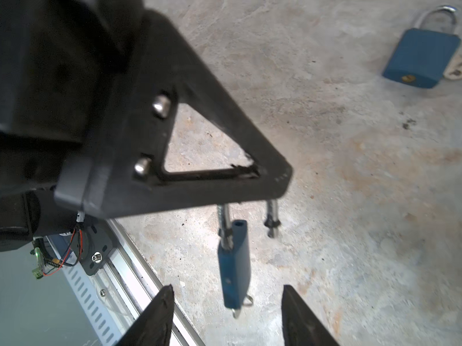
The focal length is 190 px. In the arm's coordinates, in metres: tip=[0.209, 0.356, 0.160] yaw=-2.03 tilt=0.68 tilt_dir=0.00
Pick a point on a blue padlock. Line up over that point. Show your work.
Blue padlock: pixel (234, 263)
Spot straight below the gripper: (229, 287)
Error right in the image ≈ 0.005 m
Error up in the image ≈ 0.013 m
Image right, in the arm's axes = (cos(yaw), sin(yaw)) = (cos(-2.03), sin(-2.03)) = (-0.443, -0.896)
Image up, in the arm's axes = (-sin(yaw), cos(yaw)) = (0.896, -0.443)
Move = error right · image right + error up · image up = 0.005 · (-0.443, -0.896) + 0.013 · (0.896, -0.443) = (0.009, -0.010) m
New position = tip + move = (0.209, 0.356) + (0.009, -0.010) = (0.218, 0.346) m
Distance to move = √(0.009² + (-0.010)²) = 0.013 m
Already lined up (within 0.02 m)? 0.013 < 0.02, so yes
